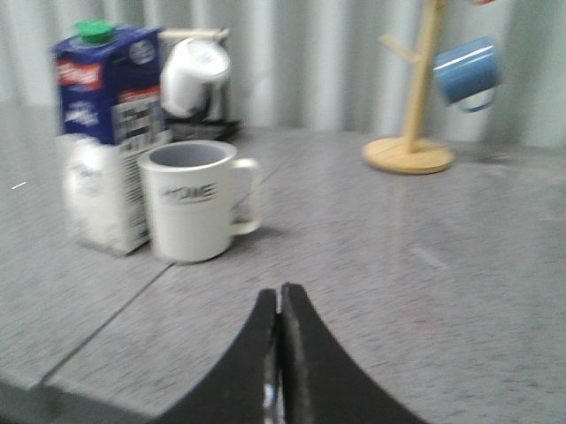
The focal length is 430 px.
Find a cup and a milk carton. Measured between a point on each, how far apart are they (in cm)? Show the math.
Cup: at (187, 176), depth: about 37.2 cm
Milk carton: at (109, 70), depth: about 35.6 cm
Difference in the image plane: about 10.4 cm
Depth difference = 37.2 - 35.6 = 1.6 cm
Distance = sqrt(difference in the image plane^2 + depth difference^2) = sqrt(10.4^2 + 1.6^2) = 10.5 cm
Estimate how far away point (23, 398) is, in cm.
29.8
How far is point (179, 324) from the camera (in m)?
0.336
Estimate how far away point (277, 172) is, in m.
0.623
